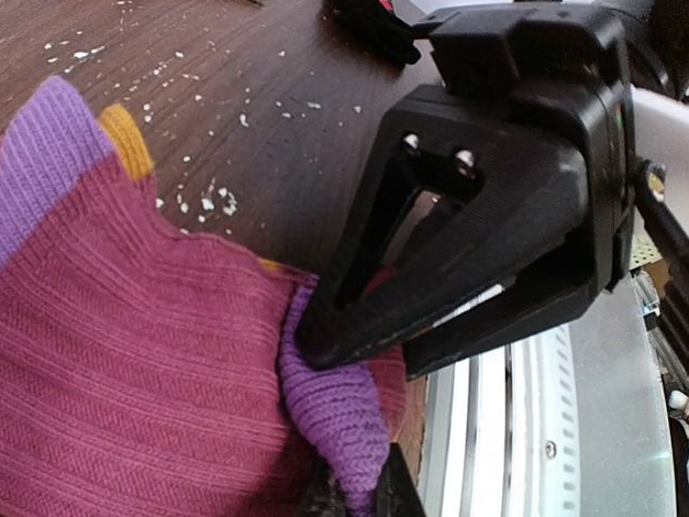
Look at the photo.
Operator: dist the point at column 119, row 92 to the point at column 551, row 443 in mm?
Robot: 250 mm
Operator: Given 50 mm, is the point at column 119, row 92 nearer the camera than that? (yes/no)
Robot: no
Operator: Which has the lower depth value, the point at column 326, row 453 or the point at column 363, row 216?
Robot: the point at column 326, row 453
Operator: Are the camera and the point at column 597, row 160 separated by more than 110 mm? (yes/no)
Robot: no
Operator: How far is the point at column 580, row 140 from where the picture was taken in mm?
Robot: 60 mm
Operator: Check which of the point at column 624, row 471 and the point at column 551, row 443 is farther from the camera.
Robot: the point at column 624, row 471
Operator: Distance, the point at column 363, row 216 to the point at column 597, row 160 in mm?
Robot: 62 mm
Operator: Between the point at column 326, row 453 and the point at column 624, row 471, how far is it in mm?
Robot: 313 mm
